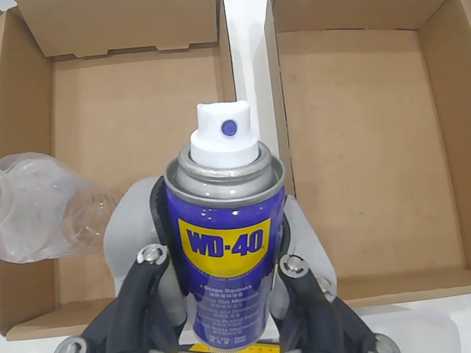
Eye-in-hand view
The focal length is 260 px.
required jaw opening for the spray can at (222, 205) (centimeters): 4.4
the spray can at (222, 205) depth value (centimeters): 8.8
